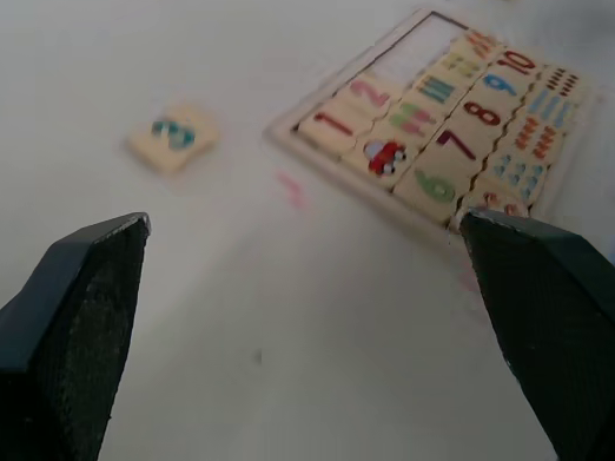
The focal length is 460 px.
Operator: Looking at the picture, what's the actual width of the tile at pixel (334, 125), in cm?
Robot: 2.7 cm.
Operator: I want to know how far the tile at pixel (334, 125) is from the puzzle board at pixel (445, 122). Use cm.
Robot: 6.5 cm.
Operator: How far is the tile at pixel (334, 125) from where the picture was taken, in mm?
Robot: 235 mm.
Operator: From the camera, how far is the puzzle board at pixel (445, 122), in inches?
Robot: 9.8 in.
